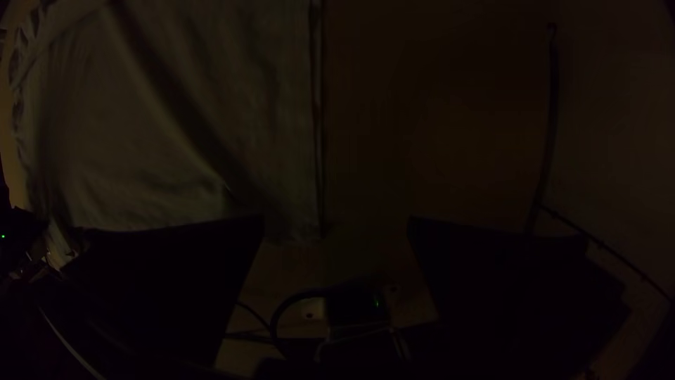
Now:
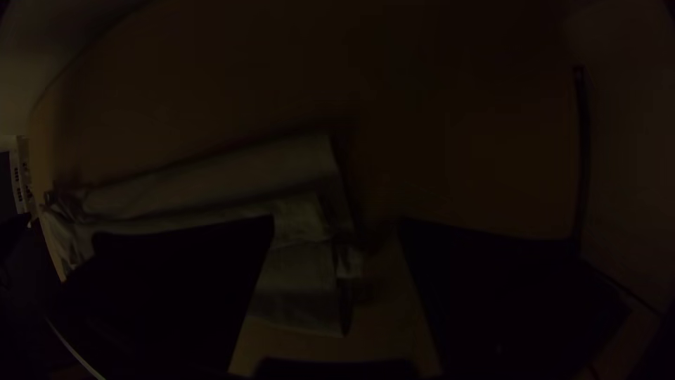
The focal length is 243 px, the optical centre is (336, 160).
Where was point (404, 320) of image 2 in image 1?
[382, 40]
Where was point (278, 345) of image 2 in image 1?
[206, 83]
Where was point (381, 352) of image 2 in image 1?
[351, 104]
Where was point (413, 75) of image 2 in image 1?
out of view
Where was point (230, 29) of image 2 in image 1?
out of view
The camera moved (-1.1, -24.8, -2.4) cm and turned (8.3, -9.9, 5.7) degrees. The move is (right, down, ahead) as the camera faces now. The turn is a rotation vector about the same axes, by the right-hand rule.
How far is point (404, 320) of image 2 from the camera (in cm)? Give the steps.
In image 1: (382, 40)
Lens distortion: too large to triangulate
Depth by eye ≈ 20.9 cm
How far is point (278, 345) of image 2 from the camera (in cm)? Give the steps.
In image 1: (206, 83)
Lens distortion: too large to triangulate
Depth by eye ≈ 22.0 cm
